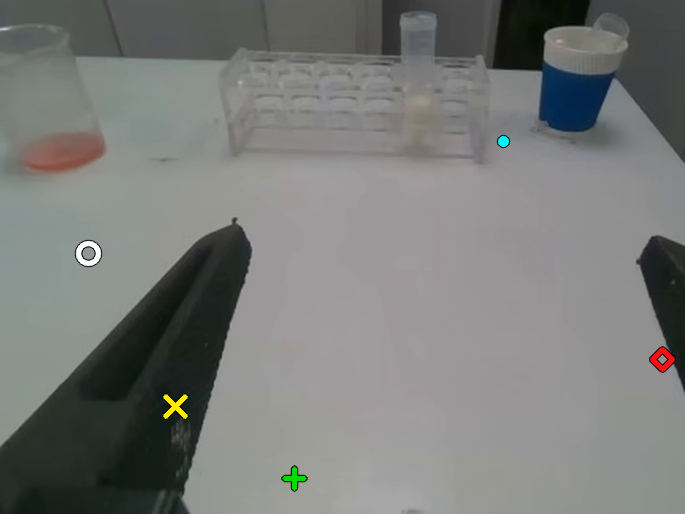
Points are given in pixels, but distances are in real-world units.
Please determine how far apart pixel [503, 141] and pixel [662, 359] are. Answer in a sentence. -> My estimate is 0.280 m.
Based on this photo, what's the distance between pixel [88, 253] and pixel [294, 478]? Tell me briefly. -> 0.243 m or so.
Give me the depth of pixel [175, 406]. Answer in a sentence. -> The camera is 0.088 m from pixel [175, 406].
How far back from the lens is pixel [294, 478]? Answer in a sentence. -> It's 0.254 m away.
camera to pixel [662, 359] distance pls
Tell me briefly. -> 0.290 m.
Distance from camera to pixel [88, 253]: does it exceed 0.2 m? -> yes
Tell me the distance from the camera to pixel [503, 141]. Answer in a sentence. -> The camera is 0.504 m from pixel [503, 141].
